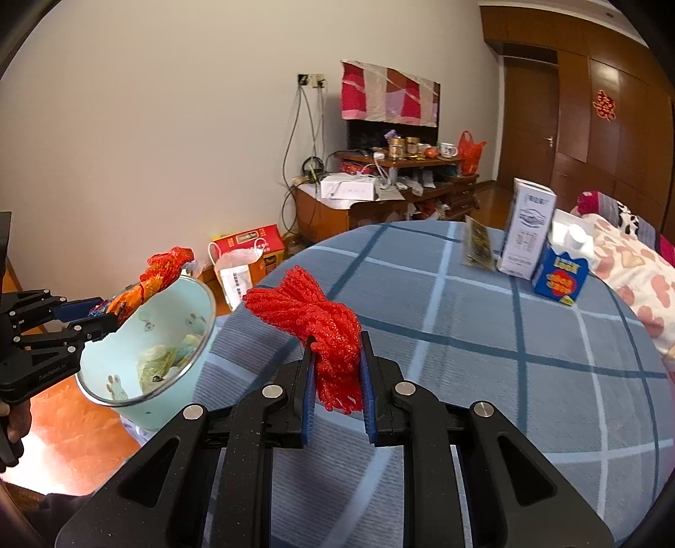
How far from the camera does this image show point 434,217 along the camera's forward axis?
165.7 centimetres

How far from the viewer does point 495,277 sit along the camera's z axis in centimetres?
30.3

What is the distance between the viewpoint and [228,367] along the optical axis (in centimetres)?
19.7

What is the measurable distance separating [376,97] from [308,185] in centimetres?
68.4

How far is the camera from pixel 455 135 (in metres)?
2.225

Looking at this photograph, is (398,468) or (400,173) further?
(400,173)

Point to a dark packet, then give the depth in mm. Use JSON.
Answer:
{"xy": [477, 249], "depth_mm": 339}

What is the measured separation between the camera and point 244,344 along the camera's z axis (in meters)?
0.219

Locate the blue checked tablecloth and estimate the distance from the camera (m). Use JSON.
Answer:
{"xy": [485, 358], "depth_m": 0.202}

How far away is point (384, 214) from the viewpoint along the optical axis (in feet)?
4.333

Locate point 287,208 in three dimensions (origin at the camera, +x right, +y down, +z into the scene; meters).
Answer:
(-0.278, -0.408, 1.490)

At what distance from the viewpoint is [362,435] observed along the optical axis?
0.514 ft

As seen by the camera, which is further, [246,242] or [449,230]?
[246,242]

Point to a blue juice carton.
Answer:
(561, 276)

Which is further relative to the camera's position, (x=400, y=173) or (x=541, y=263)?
(x=400, y=173)

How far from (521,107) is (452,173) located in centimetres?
245.3

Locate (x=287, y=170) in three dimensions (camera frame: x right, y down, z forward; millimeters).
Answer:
(-267, -607, 1383)

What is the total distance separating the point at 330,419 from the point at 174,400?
0.158 m

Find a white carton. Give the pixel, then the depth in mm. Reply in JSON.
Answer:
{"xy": [527, 228], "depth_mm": 264}

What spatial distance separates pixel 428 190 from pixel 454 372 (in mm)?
1503

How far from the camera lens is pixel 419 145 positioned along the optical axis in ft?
4.644
